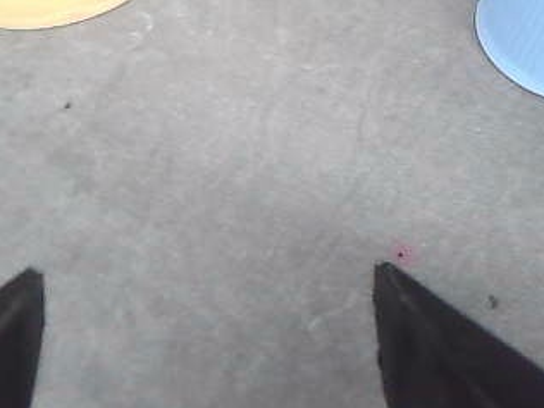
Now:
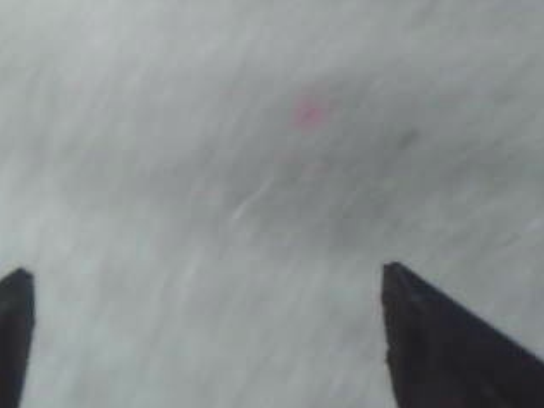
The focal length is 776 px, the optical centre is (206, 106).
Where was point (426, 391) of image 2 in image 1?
on the gripper
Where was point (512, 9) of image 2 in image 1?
out of view
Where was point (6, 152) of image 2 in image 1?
[110, 206]
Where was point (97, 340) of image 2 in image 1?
[147, 404]
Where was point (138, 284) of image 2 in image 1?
[201, 363]
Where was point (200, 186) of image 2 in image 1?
[283, 289]
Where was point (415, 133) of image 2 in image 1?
[499, 299]
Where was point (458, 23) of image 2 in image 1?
out of view
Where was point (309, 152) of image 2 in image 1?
hidden
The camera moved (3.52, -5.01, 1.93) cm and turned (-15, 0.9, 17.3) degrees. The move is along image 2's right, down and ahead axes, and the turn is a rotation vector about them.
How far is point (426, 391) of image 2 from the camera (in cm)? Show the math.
In image 1: it moves with the camera, so can't triangulate
Estimated depth: about 10.5 cm
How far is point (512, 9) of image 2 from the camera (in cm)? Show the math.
In image 1: out of view, so can't triangulate
Estimated depth: about 28.9 cm
